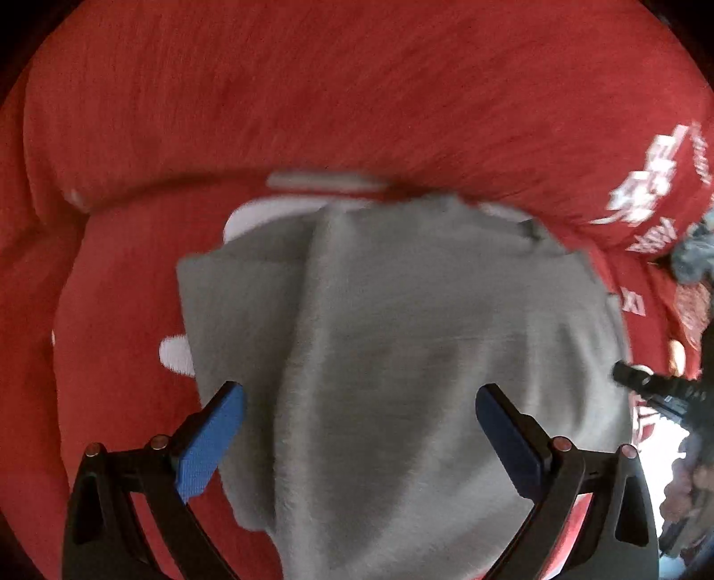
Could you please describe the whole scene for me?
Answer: A folded grey cloth lies on a red, padded surface with some white markings. Two dark gripper fingers with blue pads reach in from the bottom, and part of a hand near a dark device is visible at the right edge.
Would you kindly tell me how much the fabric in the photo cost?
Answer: I'm afraid the photo doesn't show what the fabric cost, so I can't tell.
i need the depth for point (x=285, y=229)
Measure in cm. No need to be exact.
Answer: 16
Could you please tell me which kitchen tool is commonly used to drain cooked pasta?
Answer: A colander
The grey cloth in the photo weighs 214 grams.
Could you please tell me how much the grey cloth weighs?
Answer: 214 grams
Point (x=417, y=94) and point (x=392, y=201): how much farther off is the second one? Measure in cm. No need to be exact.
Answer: 9
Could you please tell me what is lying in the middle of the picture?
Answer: It is a piece of grey fabric, loosely folded.
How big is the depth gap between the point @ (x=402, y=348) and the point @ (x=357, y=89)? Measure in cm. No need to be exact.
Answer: 4
